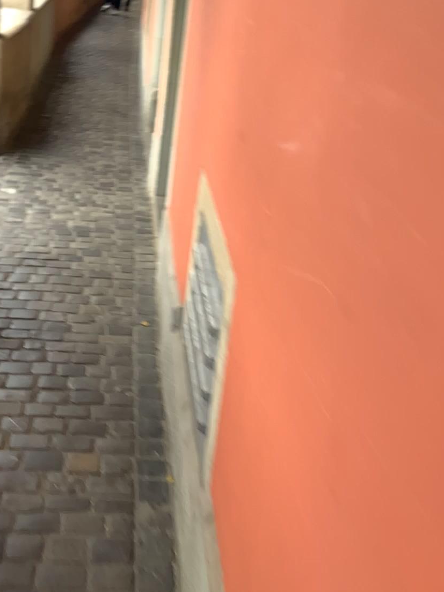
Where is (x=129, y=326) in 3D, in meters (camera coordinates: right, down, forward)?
(-0.34, 0.11, 3.21)

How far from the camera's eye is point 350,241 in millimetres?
881

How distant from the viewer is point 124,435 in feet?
8.23

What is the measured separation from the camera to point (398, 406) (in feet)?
2.35

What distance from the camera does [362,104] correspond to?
0.87m

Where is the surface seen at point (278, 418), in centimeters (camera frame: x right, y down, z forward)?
(7, 16, 118)

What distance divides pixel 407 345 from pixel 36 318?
2639 millimetres

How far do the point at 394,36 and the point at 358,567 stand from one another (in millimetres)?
482

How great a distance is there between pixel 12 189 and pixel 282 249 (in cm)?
370

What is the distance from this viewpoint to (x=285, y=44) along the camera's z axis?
4.27 feet

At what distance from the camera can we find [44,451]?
2.39 meters

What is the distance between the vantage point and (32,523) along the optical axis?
82.6 inches

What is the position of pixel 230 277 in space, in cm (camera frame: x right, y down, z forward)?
(2, -4, 174)

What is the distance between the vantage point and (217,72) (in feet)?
7.39

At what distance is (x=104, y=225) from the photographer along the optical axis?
167 inches

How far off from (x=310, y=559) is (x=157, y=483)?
1379 mm
